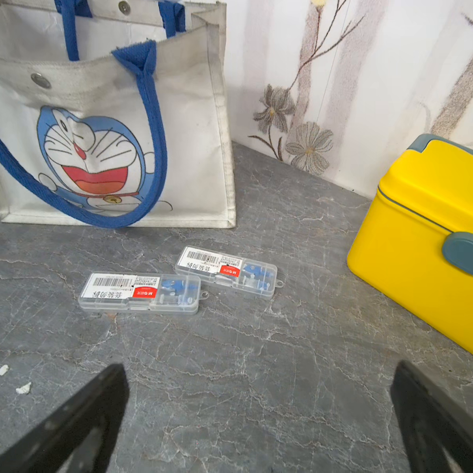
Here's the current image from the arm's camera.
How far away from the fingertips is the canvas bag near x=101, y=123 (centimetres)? Straight-line range from the fingertips to the canvas bag near x=101, y=123: 25.0 cm.
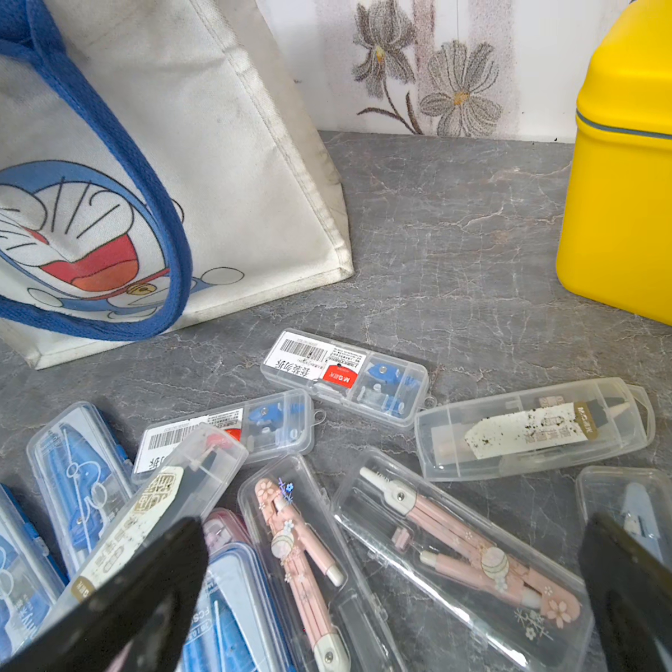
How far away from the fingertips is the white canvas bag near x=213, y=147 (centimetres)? Straight-line range from the fingertips to the white canvas bag near x=213, y=147: 24.0 cm.
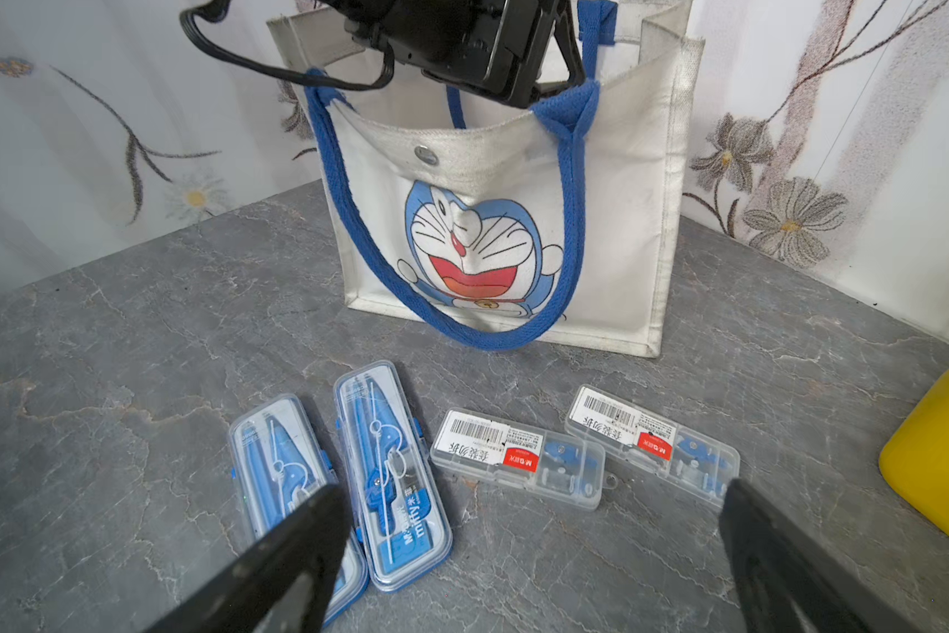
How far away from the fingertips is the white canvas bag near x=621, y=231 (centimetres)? Straight-line range from the fingertips to the white canvas bag near x=621, y=231: 20.6 cm.
